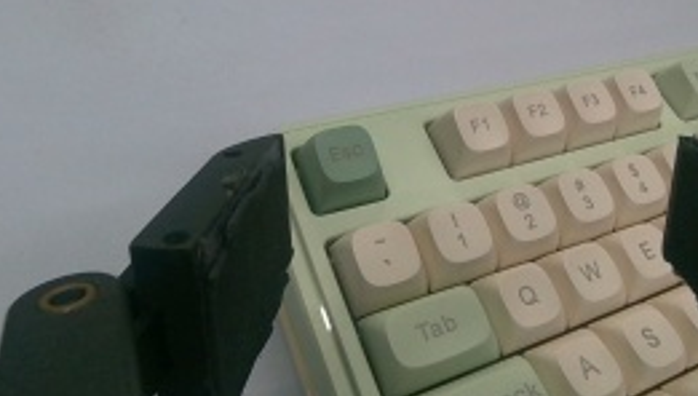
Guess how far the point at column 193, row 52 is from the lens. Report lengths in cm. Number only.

21.0

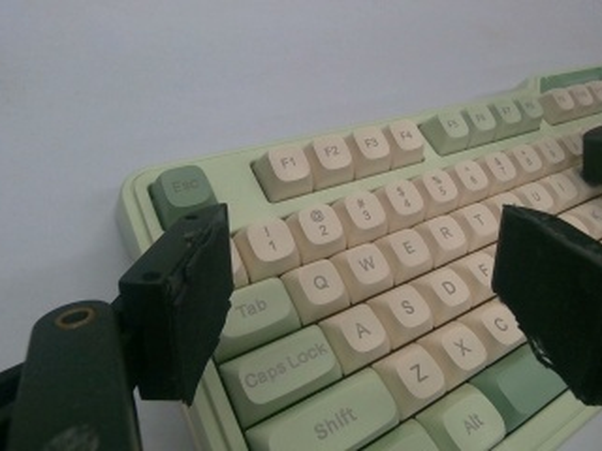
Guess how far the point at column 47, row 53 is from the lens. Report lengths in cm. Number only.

21.6

